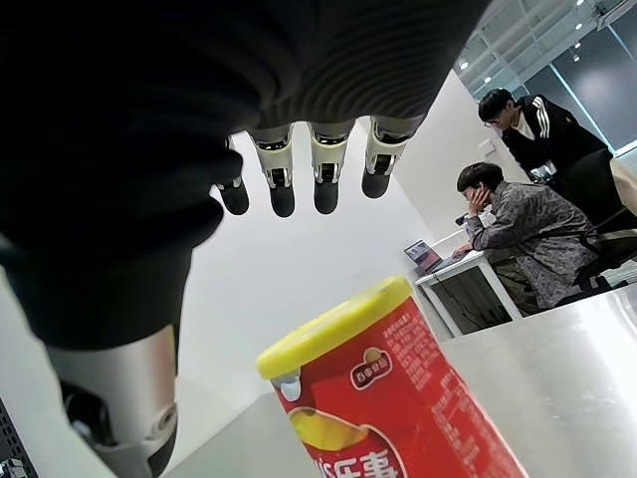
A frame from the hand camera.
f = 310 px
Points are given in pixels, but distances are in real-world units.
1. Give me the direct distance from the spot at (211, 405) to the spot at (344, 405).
97.3 cm
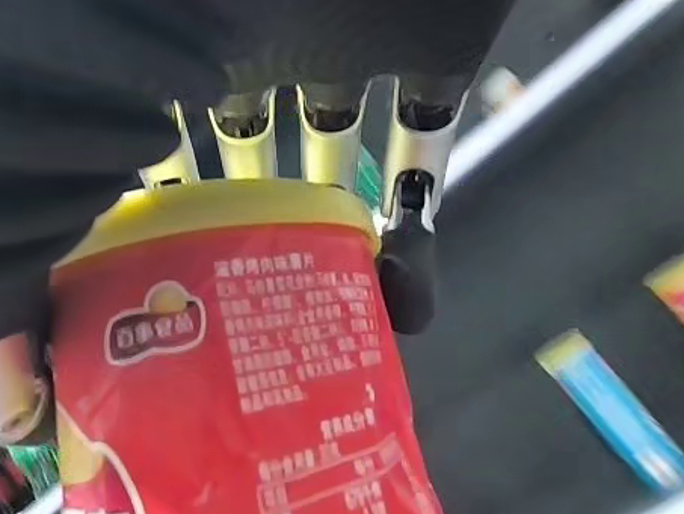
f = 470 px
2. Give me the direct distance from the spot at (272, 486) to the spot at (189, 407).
1.9 cm
